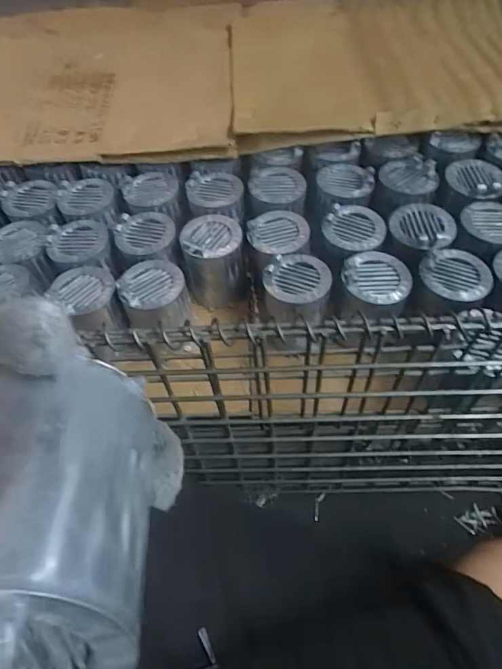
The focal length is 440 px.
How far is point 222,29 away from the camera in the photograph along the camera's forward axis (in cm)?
88.2

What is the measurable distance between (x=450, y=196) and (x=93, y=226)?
513 mm

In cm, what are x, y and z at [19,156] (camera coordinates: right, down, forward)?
(-36.8, -28.3, 69.9)

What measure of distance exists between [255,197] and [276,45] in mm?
426

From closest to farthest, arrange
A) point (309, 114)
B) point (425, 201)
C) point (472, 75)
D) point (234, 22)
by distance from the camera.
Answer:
1. point (425, 201)
2. point (472, 75)
3. point (309, 114)
4. point (234, 22)

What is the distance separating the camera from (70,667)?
157mm

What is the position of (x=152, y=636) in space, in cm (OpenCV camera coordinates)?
(-7.2, 21.9, 32.0)

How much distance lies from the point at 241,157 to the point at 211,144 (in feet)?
0.167

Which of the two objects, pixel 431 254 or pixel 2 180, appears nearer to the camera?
pixel 431 254

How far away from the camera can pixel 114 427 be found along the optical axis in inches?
7.54

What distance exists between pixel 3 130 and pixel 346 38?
636mm

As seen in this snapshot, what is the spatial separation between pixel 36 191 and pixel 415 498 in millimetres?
794

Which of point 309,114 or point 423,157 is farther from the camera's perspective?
point 309,114

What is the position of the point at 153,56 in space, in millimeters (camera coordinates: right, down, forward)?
(-210, -599, 948)

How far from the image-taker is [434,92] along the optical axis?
2.191ft

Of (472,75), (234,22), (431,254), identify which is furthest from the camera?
(234,22)

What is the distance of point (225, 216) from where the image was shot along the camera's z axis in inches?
24.75

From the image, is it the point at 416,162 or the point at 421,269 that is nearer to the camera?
the point at 421,269

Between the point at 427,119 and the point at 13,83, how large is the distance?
733 millimetres

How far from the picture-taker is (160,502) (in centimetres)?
23.0

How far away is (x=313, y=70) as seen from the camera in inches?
32.61

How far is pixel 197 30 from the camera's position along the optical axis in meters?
0.902

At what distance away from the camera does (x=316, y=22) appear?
87.9 centimetres
